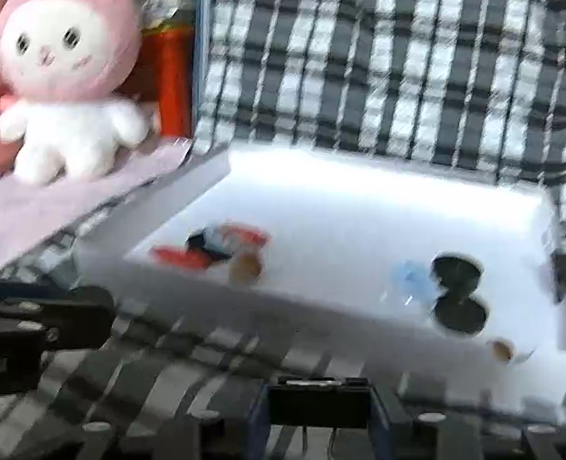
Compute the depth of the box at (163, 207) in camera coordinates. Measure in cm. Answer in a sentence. From the viewpoint of this photo, the box at (163, 207) is 39.9 cm away.
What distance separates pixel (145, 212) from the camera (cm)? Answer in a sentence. From the viewpoint of this photo, pixel (145, 212) is 37.8 cm away.
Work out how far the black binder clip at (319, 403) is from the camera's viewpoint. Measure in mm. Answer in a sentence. The depth of the black binder clip at (319, 403) is 137 mm.
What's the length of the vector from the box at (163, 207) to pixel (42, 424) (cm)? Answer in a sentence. A straight line from the box at (163, 207) to pixel (42, 424) would be 21.5 cm long.
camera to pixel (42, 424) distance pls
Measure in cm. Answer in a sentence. Pixel (42, 424) appears at a camera distance of 21.9 cm.
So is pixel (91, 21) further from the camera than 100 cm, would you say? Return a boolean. False
